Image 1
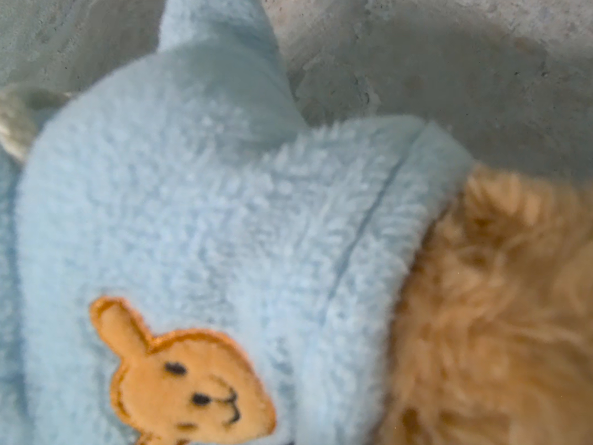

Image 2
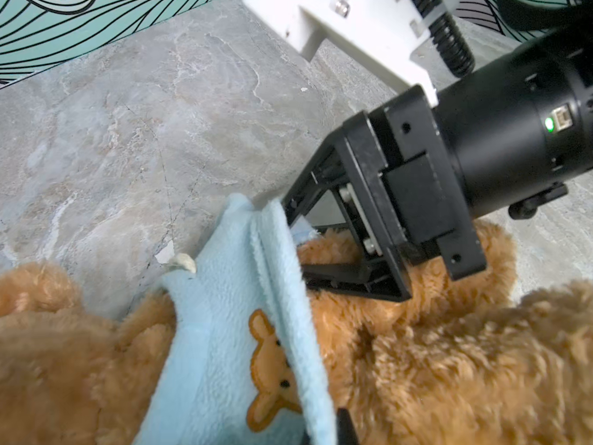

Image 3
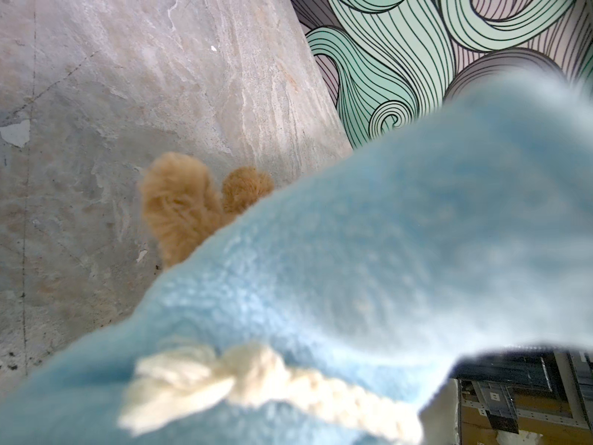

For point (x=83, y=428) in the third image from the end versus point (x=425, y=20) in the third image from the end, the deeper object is point (x=425, y=20) in the third image from the end.
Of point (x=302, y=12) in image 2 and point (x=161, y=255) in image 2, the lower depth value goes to point (x=302, y=12) in image 2.
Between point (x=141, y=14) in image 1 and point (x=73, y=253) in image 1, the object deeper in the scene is point (x=141, y=14) in image 1.
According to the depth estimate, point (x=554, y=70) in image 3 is 51 cm from the camera.
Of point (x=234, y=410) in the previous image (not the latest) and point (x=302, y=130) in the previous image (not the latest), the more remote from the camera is point (x=302, y=130) in the previous image (not the latest).
